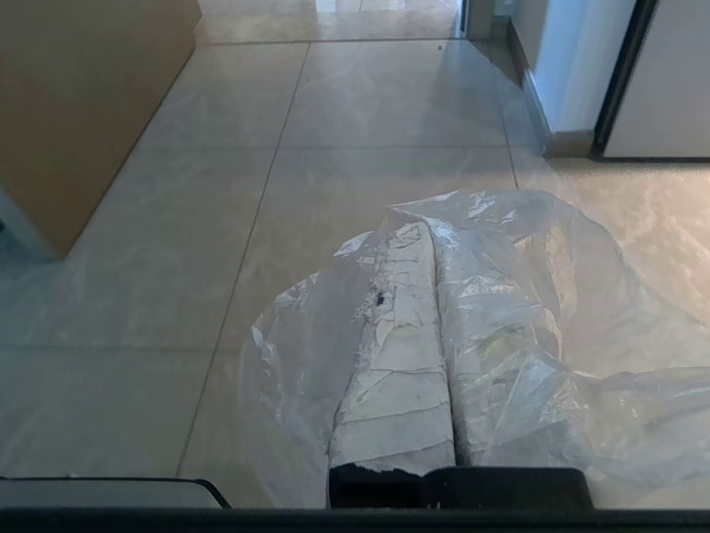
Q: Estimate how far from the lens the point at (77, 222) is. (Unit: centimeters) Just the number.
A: 113
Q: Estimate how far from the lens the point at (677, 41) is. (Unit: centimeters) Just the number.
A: 92
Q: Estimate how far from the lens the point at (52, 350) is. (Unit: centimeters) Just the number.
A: 94
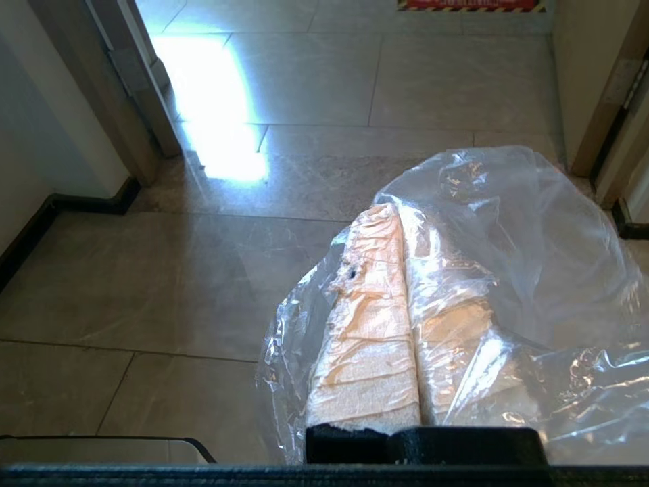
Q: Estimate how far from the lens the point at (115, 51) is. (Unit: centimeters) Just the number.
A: 101
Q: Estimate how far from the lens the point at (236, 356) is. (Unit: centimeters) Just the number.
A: 85
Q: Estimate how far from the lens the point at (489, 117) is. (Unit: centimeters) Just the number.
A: 126
